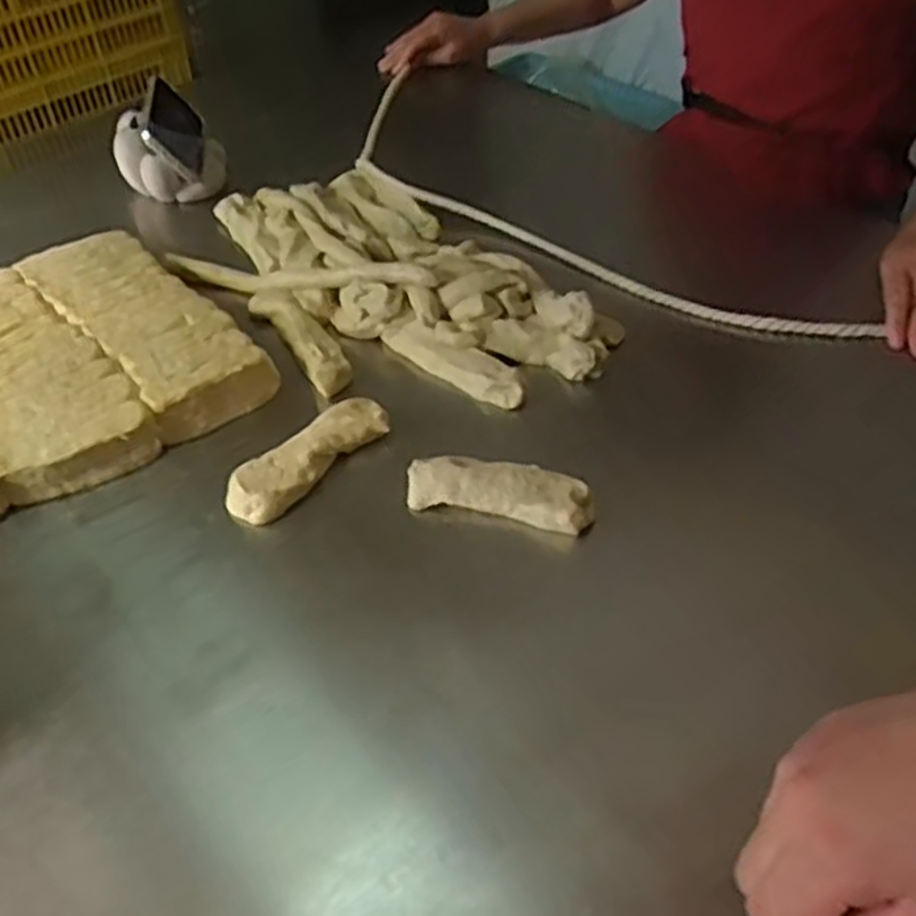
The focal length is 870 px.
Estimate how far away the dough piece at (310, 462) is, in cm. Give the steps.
Opposite edges: (228, 512), (383, 409)
True size across the line of sight ≈ 14.5 cm
Size in pixels = √((383 - 228)² + (512 - 409)²) = 186 px
Distance from the camera = focal length · true size / size in pixels = 870 · 14.5 / 186 = 67.8 cm
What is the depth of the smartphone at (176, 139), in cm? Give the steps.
Opposite edges: (124, 111), (215, 196)
True size across the line of sight ≈ 14.0 cm
Size in pixels = √((215 - 124)² + (196 - 111)²) = 125 px
Distance from the camera = focal length · true size / size in pixels = 870 · 14.0 / 125 = 97.4 cm
